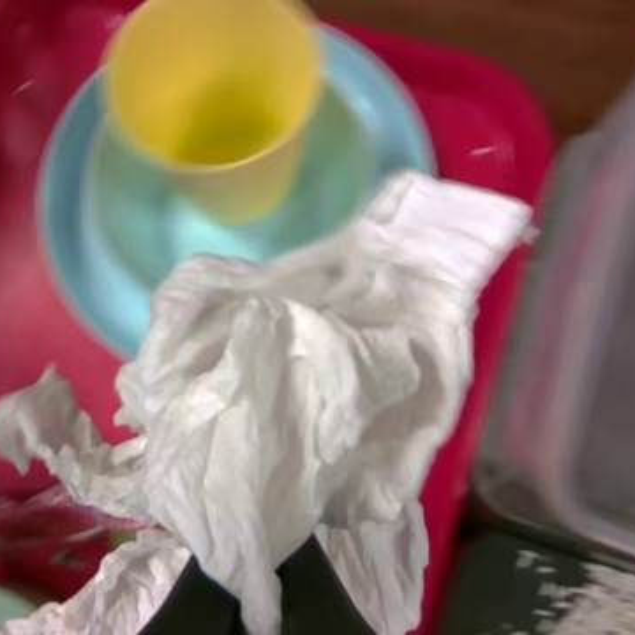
Operator: Would a small pan to the left move the blue plate near <119, 228> closer to the edge of the picture?
Robot: no
Operator: If you faced the camera, which of your ears, left or right, would be farther from the cup near <214, 60>?
Robot: left
